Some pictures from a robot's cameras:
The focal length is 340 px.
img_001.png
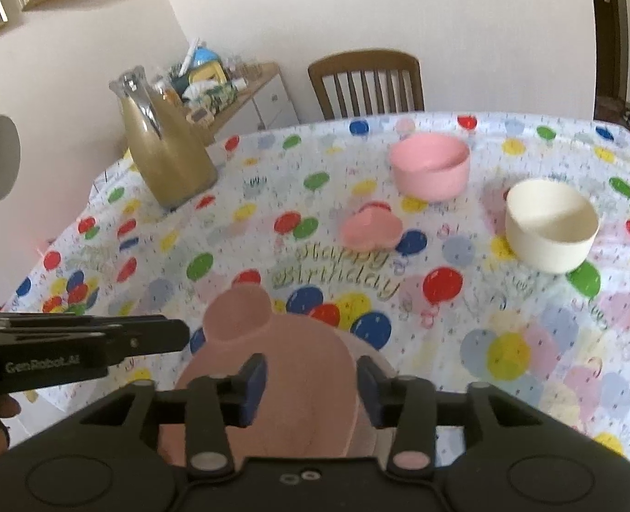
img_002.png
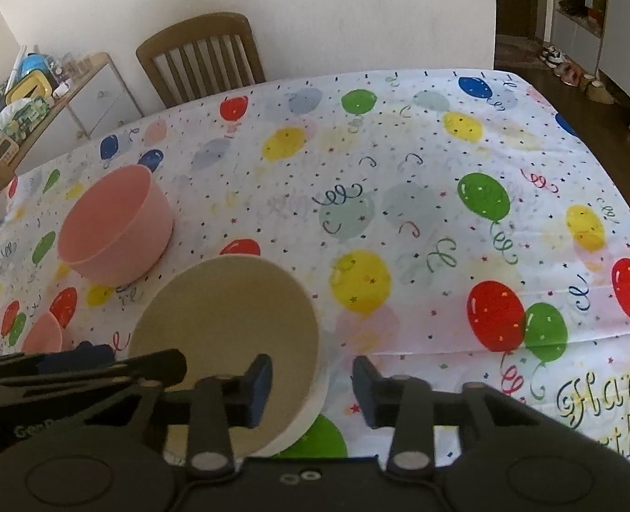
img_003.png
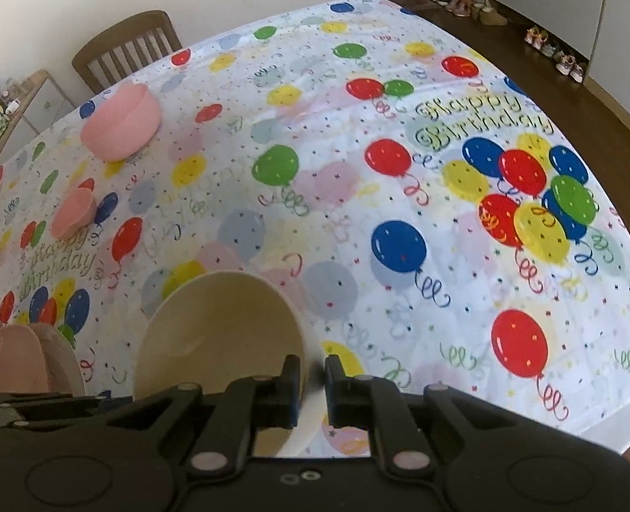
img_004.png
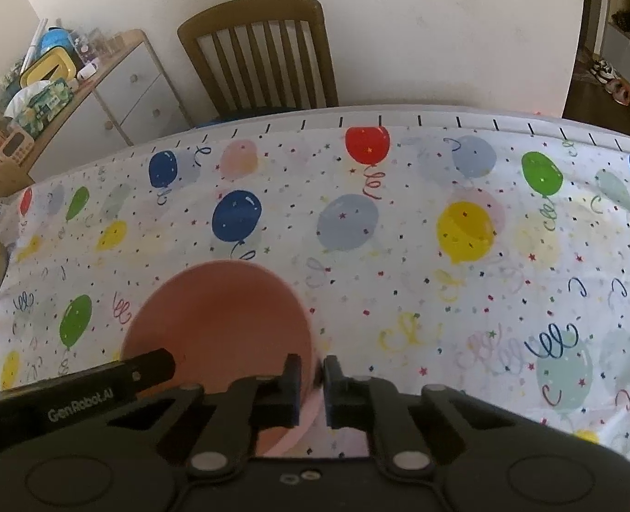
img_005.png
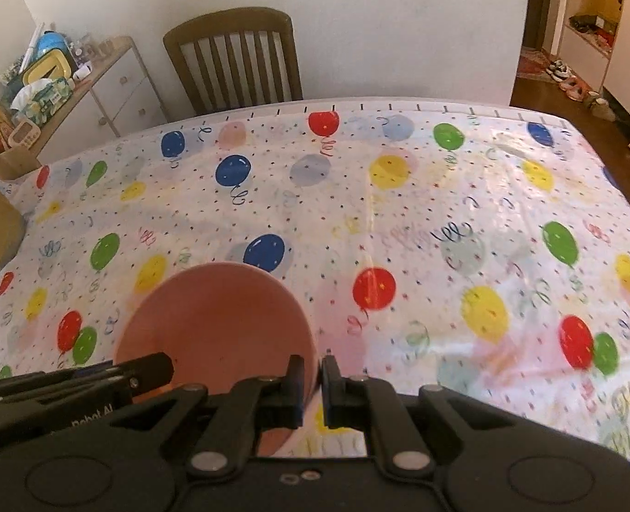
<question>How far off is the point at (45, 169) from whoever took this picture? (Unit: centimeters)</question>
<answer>48</answer>
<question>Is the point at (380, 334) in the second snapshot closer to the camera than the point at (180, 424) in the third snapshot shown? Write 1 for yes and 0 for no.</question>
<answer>0</answer>
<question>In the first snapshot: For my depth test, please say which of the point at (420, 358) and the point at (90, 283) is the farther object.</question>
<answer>point at (90, 283)</answer>
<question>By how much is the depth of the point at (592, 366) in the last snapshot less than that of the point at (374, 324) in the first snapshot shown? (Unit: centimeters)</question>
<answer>12</answer>
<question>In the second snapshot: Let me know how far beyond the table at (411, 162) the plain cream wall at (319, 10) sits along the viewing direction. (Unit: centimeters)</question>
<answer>57</answer>
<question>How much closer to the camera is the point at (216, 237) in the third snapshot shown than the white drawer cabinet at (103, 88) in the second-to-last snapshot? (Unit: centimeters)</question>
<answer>39</answer>
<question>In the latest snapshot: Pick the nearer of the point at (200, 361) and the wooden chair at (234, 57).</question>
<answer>point at (200, 361)</answer>
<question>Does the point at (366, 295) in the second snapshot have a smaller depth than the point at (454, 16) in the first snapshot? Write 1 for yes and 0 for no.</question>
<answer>1</answer>
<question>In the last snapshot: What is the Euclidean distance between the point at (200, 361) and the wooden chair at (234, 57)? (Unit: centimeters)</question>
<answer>107</answer>
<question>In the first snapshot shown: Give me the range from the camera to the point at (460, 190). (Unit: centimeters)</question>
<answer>43</answer>
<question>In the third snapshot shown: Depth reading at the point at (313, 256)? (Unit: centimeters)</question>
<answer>26</answer>
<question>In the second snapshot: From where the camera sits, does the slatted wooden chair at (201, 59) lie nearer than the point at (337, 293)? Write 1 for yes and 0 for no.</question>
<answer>0</answer>
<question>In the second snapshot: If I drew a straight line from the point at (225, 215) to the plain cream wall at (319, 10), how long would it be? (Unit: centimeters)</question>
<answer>92</answer>
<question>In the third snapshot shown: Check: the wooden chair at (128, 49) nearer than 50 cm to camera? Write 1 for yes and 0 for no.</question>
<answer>0</answer>
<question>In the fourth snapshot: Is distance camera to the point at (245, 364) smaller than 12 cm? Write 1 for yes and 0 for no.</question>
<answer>0</answer>
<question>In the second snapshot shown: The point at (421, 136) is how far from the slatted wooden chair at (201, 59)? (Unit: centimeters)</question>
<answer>96</answer>
